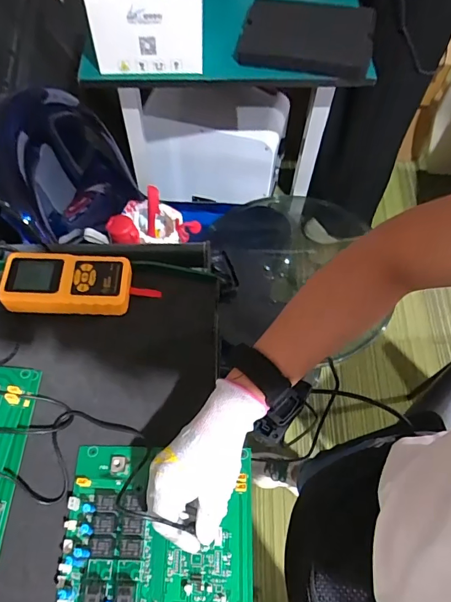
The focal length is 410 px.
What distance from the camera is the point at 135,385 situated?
16.92 inches

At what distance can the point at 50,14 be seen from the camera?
1.282m

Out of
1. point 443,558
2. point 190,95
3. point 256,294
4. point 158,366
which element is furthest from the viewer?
point 190,95

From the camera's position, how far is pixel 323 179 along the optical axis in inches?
52.50

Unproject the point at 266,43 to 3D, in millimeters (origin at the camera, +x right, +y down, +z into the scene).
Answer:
(76, -482, 953)

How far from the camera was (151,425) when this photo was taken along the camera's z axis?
0.404 metres

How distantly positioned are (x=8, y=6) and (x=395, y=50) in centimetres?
91.9

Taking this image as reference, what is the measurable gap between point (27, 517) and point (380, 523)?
1.042ft

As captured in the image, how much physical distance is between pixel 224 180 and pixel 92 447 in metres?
1.004

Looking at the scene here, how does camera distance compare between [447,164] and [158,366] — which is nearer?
[158,366]

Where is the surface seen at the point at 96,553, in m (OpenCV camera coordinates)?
(-0.115, 0.225, 0.319)

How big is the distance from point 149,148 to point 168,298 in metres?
0.809

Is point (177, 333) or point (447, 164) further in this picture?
point (447, 164)

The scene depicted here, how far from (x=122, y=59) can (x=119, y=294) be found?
0.610 meters

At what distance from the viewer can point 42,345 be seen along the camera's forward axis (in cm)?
45.8

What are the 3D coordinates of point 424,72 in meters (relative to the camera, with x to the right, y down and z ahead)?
(0.493, -0.538, 1.204)

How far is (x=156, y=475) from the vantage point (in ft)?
0.989

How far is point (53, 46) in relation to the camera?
4.106 feet

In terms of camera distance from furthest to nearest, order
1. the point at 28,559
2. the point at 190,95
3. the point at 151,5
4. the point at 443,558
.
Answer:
the point at 190,95, the point at 151,5, the point at 28,559, the point at 443,558

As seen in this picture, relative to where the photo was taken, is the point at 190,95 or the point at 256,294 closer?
the point at 256,294

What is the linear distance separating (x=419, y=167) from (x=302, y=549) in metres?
1.733

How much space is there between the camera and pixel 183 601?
30.7 cm

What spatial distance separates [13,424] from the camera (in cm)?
38.6
